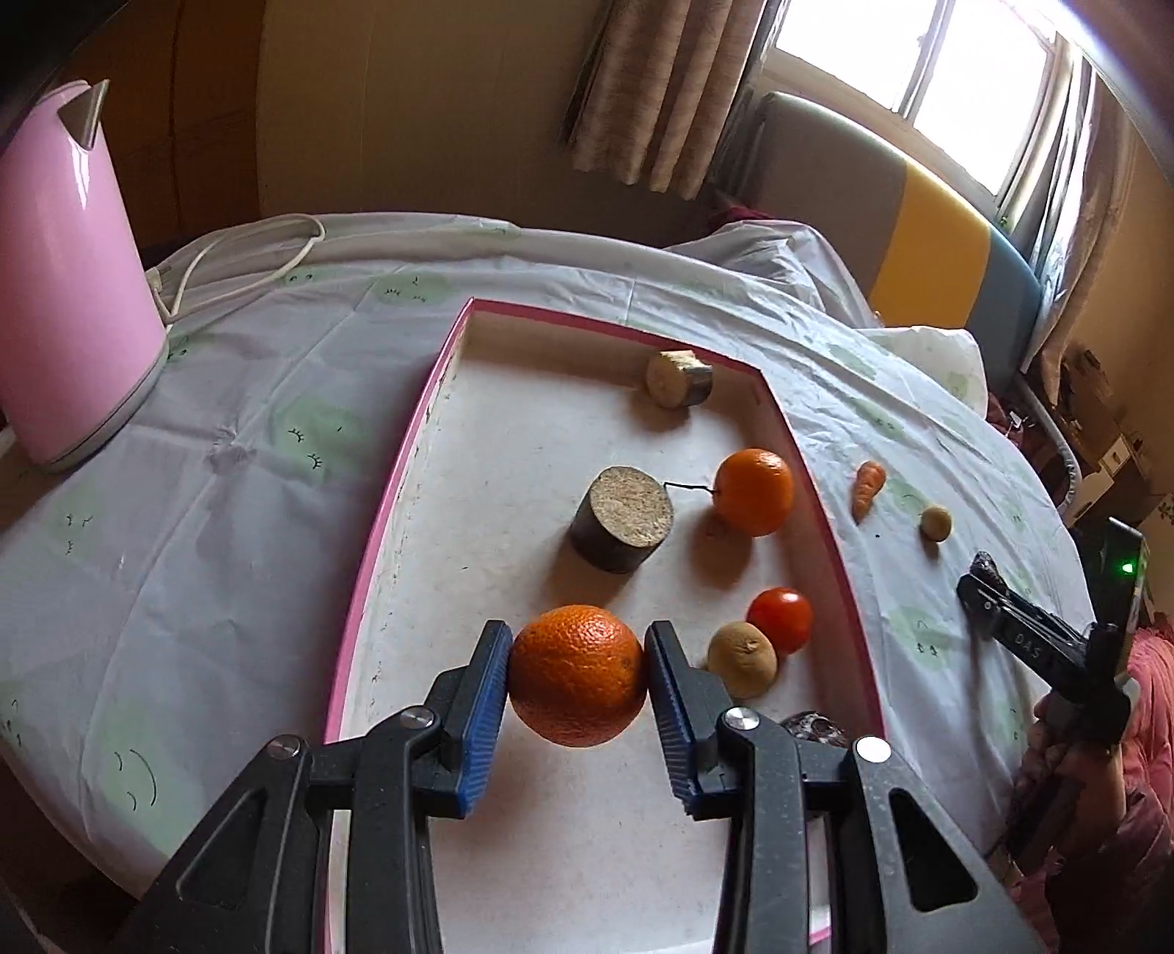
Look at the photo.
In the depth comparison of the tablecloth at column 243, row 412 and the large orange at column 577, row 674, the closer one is the large orange.
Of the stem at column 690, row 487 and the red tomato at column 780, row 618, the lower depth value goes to the red tomato.
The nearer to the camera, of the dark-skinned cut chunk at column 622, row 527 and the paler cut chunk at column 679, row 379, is the dark-skinned cut chunk.
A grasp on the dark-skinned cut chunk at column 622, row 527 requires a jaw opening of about 0.03 metres.
